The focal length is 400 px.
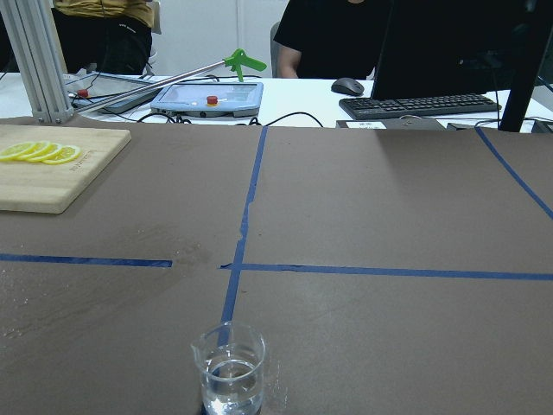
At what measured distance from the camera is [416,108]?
1104 mm

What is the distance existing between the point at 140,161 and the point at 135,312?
1.062 feet

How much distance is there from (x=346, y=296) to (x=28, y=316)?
0.994ft

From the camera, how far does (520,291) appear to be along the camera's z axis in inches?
16.06

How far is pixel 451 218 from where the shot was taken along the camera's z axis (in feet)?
1.69

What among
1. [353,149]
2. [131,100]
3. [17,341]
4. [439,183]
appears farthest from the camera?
[131,100]

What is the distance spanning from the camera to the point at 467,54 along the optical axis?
787 mm

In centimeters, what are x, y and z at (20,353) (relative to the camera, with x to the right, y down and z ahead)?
(-21.9, 12.5, 33.9)

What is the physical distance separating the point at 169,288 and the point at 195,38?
2.41 m

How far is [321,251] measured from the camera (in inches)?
18.02

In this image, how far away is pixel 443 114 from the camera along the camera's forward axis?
112.1cm

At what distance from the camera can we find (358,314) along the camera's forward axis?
38.1 centimetres

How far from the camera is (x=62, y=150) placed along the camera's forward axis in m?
0.61

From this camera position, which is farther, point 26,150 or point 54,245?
point 26,150

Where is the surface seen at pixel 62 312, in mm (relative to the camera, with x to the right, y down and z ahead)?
(-203, 100, 376)

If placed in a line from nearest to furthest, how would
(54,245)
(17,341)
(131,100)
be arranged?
(17,341) → (54,245) → (131,100)

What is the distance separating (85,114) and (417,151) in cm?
85.8

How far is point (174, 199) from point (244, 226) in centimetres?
11.6

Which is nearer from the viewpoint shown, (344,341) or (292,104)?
(344,341)

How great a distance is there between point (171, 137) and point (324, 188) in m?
0.31

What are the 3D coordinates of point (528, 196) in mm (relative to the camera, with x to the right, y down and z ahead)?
(354, -13, 563)

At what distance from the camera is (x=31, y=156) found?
1.934ft

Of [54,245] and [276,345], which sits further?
[54,245]
